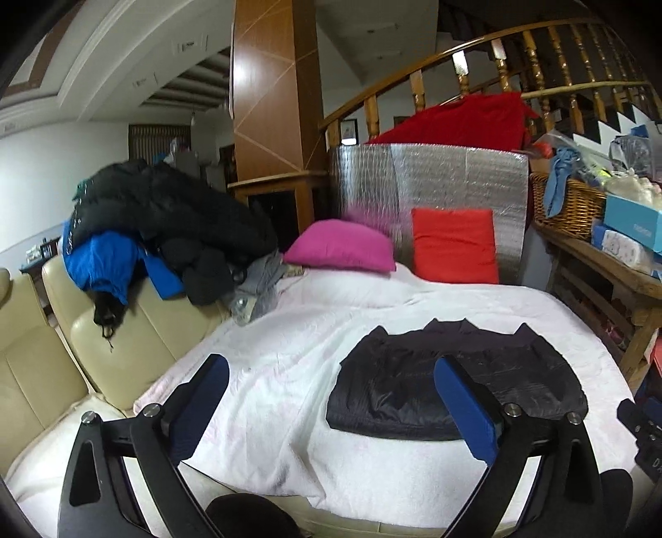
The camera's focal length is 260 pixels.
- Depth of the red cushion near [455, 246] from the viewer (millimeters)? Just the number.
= 1014
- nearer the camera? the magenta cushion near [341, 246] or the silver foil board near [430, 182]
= magenta cushion
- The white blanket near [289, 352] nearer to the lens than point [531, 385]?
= No
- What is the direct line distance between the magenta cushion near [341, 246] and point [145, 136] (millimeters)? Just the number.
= 4682
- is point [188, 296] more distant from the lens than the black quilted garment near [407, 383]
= Yes
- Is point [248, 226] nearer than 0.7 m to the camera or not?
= No
